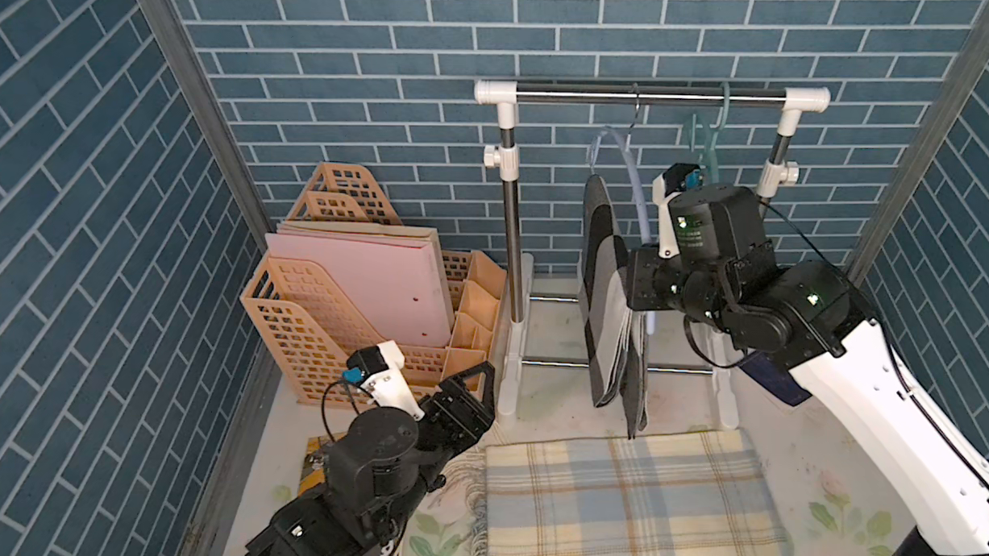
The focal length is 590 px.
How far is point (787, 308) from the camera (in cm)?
44.3
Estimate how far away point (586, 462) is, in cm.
94.3
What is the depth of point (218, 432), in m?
1.03
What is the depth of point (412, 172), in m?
1.08
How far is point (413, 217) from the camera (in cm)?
113.4
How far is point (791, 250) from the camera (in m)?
1.22
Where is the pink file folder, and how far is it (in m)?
(397, 291), 0.923 m
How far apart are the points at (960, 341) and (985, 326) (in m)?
0.06
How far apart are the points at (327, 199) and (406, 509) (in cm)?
63.5
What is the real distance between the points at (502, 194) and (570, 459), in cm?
42.8
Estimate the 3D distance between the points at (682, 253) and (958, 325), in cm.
70.3
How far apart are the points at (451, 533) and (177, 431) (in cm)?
44.8
